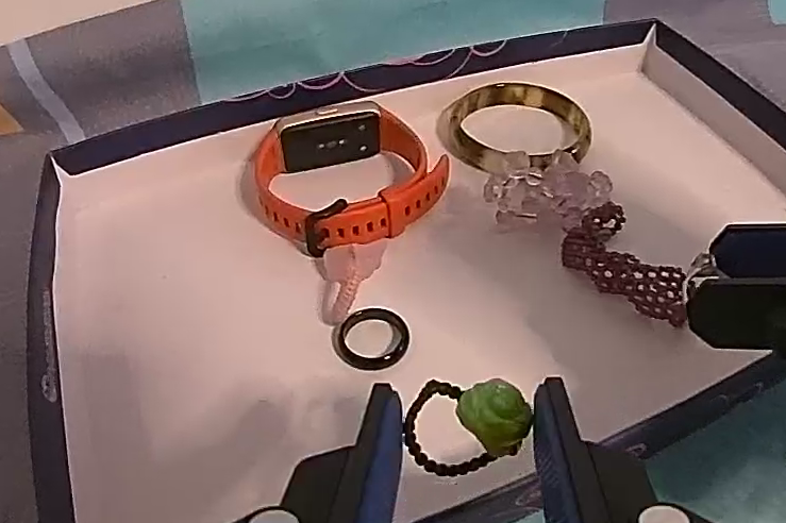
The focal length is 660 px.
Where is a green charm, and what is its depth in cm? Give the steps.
Location: (496, 410)
Edges: (471, 387), (522, 442)
Apparent size = √((522 − 471)² + (442 − 387)²) = 75 px
Real size ≈ 1.5 cm
Depth = focal length × real size ÷ apparent size = 660 × 1.5 ÷ 75 = 13.2 cm
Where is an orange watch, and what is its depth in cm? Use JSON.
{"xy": [324, 136], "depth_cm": 25.6}
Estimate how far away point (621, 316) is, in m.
0.216
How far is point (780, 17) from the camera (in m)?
0.473
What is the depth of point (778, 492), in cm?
16.9
